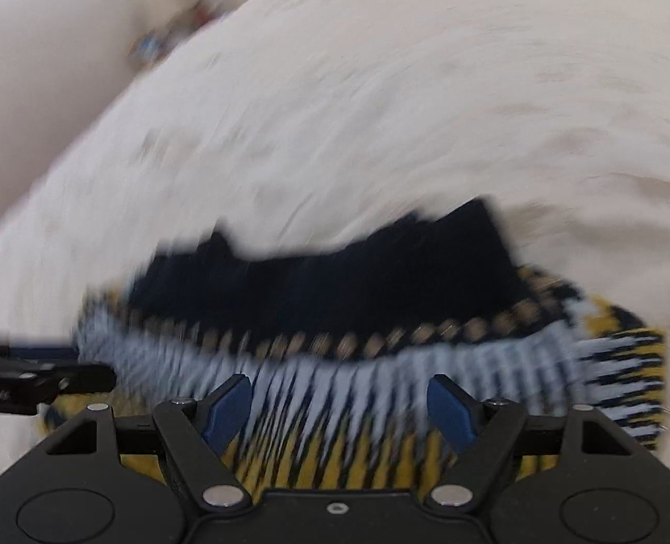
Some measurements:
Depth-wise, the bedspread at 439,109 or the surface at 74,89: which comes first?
bedspread at 439,109
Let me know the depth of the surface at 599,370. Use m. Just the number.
0.156
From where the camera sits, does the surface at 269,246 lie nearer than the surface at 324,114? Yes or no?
yes
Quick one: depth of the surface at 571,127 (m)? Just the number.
0.268
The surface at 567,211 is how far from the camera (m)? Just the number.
0.222
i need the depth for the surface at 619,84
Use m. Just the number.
0.287
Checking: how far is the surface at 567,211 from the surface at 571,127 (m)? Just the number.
0.104
